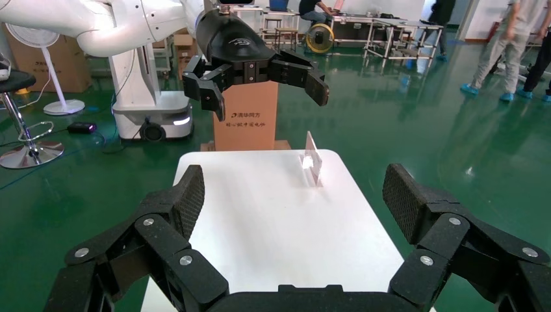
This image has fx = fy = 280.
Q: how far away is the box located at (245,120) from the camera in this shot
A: approximately 1514 mm
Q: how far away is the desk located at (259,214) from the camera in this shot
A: approximately 785 mm
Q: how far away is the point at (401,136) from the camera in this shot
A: approximately 2586 mm
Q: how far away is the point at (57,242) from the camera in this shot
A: approximately 1492 mm
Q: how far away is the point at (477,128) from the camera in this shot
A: approximately 2728 mm
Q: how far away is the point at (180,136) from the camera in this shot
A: approximately 2426 mm
